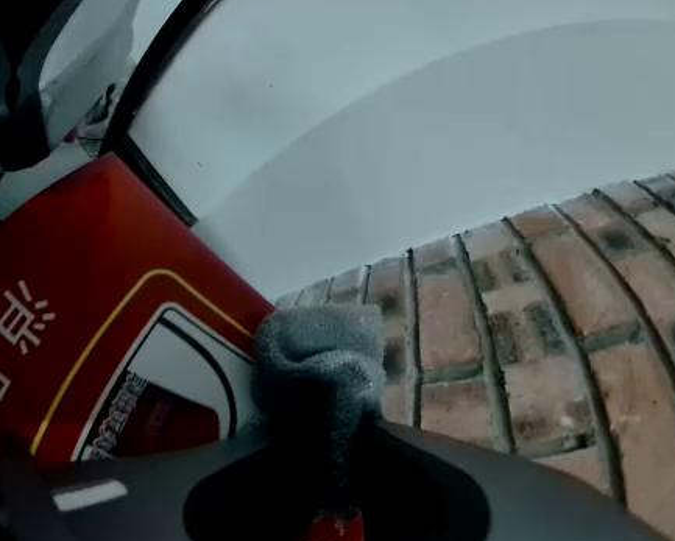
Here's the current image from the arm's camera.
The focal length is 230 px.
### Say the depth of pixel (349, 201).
29.0 cm.

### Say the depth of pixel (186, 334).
7.0 cm.

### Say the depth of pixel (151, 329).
6.1 cm.

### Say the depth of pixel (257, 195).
34.2 cm.

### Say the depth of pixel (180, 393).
6.1 cm.

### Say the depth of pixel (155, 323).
6.3 cm.

